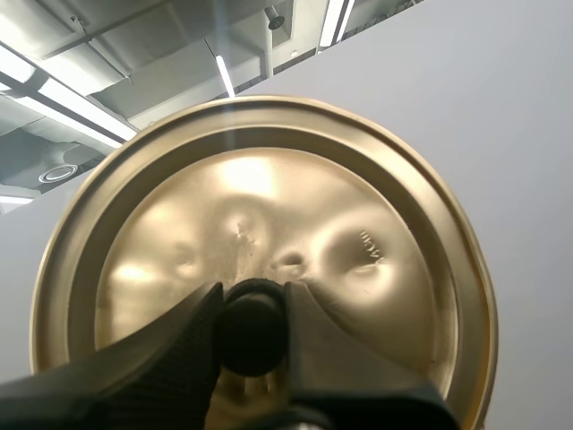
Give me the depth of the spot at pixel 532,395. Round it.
~30cm.

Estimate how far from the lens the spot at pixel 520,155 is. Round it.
~33cm.

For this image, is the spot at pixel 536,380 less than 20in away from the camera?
Yes.

